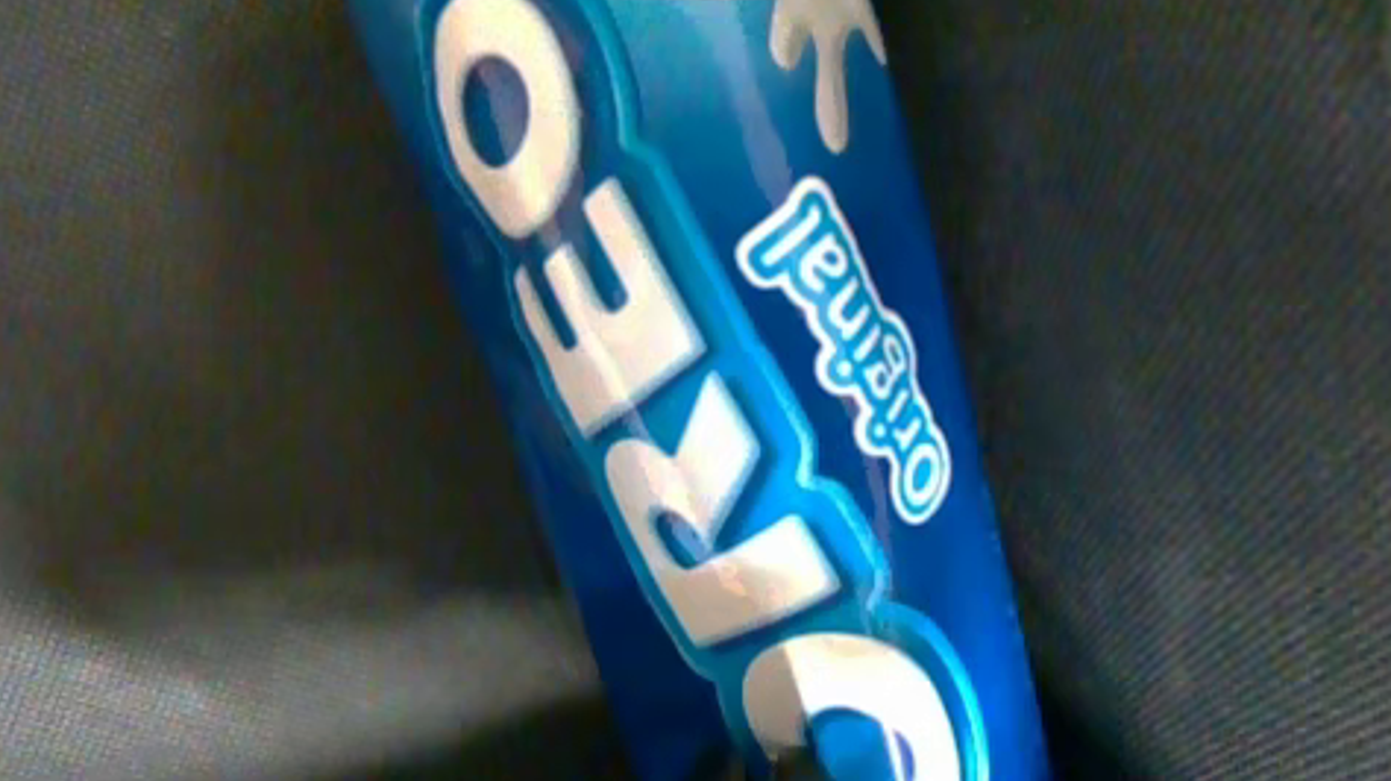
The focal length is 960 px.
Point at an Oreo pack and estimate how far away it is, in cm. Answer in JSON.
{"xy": [635, 71], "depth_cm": 6.7}
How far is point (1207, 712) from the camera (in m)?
0.082
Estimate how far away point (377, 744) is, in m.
0.116
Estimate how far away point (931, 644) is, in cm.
8.5
